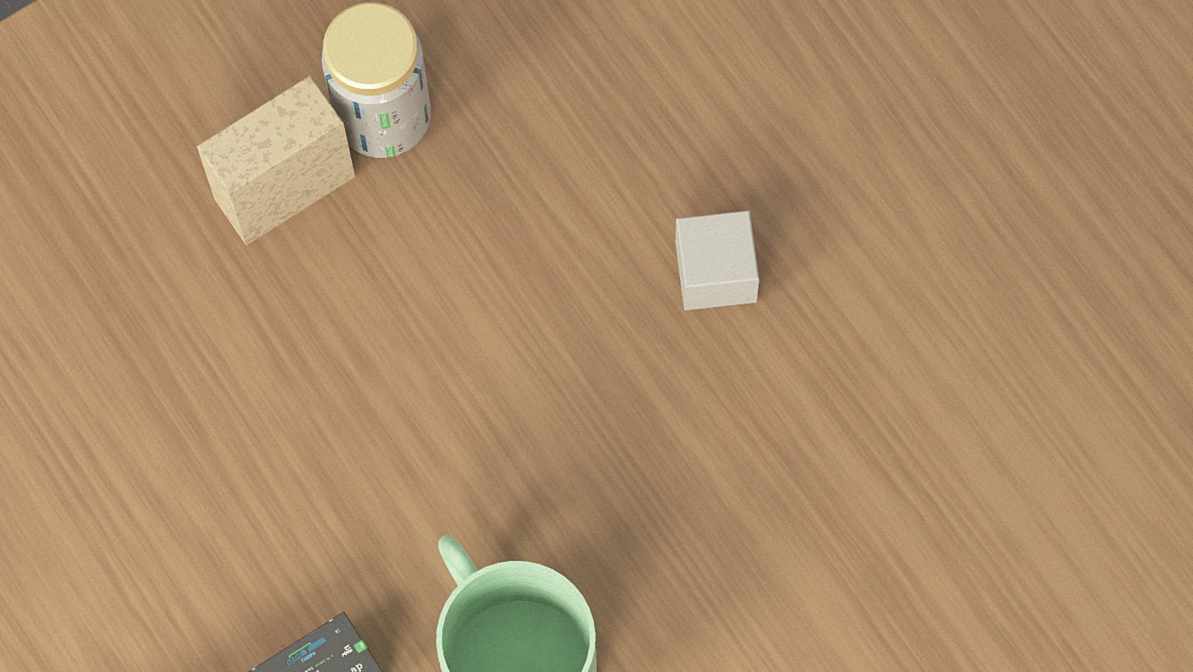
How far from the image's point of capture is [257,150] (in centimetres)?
197.9

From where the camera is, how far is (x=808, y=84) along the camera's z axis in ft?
6.850

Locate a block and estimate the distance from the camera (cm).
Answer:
(717,260), 200.5 cm

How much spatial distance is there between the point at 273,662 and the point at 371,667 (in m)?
0.056

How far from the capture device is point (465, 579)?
190.1 cm

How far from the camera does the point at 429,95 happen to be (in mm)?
2088

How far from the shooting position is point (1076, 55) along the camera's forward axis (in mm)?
2092

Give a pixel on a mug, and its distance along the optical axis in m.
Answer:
[512,618], 1.979 m

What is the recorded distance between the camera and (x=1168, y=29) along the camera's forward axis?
2.097m

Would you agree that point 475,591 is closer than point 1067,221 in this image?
Yes

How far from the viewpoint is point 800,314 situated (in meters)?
2.041

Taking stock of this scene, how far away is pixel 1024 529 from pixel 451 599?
35.4cm

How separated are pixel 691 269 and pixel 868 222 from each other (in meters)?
0.128

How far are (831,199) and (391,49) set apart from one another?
11.53 inches

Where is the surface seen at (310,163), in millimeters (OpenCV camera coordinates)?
(-171, -103, 2007)

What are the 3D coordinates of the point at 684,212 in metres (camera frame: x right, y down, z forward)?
(0.054, -0.076, 2.062)

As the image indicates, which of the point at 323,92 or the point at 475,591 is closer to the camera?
the point at 475,591

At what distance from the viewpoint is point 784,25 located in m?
2.100

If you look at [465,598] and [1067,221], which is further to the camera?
[1067,221]
